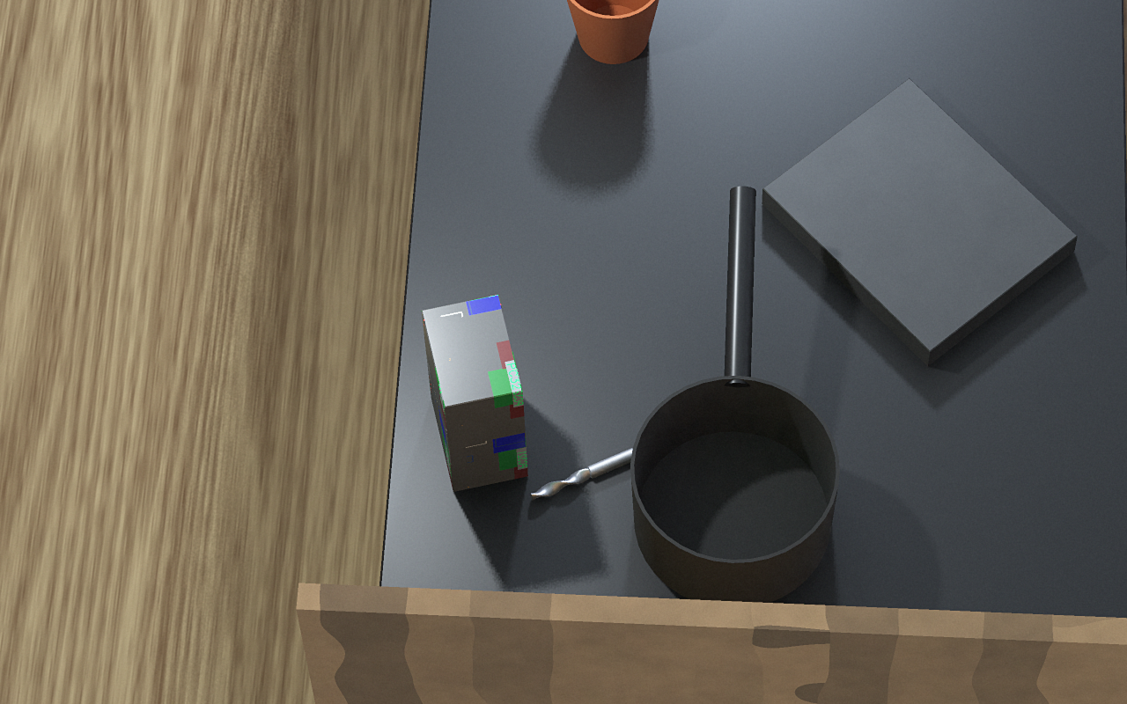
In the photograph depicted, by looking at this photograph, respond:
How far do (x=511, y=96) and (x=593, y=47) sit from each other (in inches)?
3.35

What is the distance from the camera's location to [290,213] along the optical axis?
13.570 feet

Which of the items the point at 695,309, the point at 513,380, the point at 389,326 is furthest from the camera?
the point at 389,326

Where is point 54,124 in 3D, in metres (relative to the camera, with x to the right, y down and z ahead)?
(-0.573, -0.256, 4.197)

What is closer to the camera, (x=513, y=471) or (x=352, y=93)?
(x=513, y=471)

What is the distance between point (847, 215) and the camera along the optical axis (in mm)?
3216

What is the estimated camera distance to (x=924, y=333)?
3160mm

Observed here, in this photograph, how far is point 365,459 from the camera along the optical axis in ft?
13.091

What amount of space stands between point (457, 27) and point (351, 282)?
0.788m

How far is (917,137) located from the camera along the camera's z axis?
3.251 m

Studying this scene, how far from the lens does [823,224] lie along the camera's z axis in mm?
3212

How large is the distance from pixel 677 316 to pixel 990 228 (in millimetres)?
279

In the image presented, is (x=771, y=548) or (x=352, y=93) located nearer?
(x=771, y=548)

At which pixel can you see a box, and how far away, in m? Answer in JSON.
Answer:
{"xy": [475, 392], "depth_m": 2.997}

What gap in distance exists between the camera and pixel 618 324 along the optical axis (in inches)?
126.04

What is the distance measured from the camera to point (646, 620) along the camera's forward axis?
8.418ft

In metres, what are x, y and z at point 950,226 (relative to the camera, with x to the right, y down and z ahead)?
(0.333, -0.108, 3.209)

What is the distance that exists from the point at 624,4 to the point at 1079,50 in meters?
0.407
